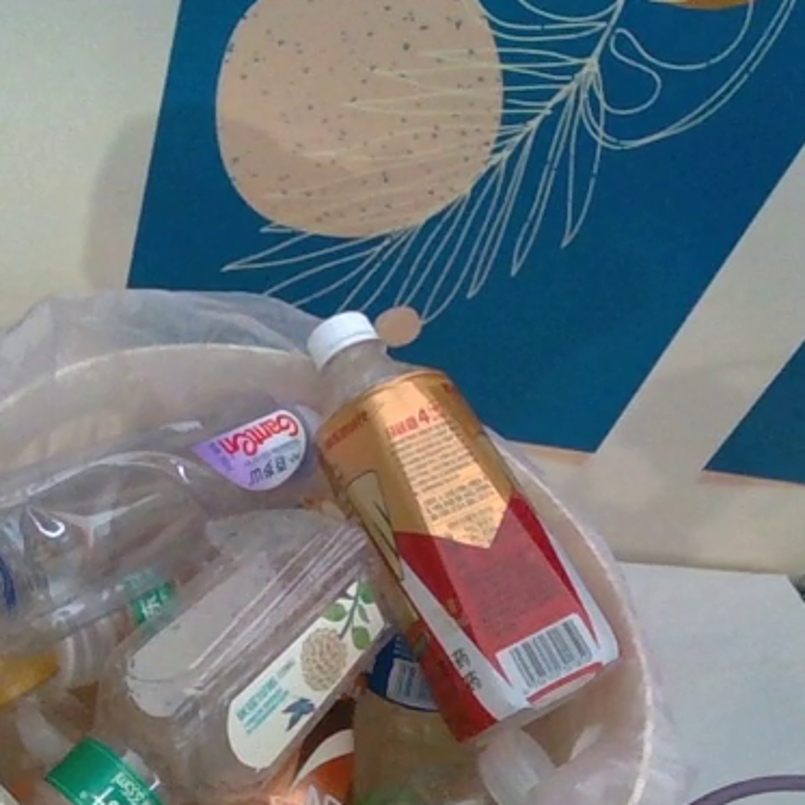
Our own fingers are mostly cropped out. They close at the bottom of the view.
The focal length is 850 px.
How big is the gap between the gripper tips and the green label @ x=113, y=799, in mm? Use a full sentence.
The green label @ x=113, y=799 sits 201 mm from the gripper's fingertips.
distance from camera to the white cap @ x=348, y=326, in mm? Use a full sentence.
Looking through the camera, the white cap @ x=348, y=326 is about 363 mm away.
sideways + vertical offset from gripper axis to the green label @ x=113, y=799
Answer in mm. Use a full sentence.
Aligning the claw with the green label @ x=113, y=799 in the gripper's own frame takes 85 mm to the left and 131 mm down.
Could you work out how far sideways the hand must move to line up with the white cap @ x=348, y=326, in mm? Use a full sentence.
Measured sideways from the fingers, the position of the white cap @ x=348, y=326 is 16 mm to the left.
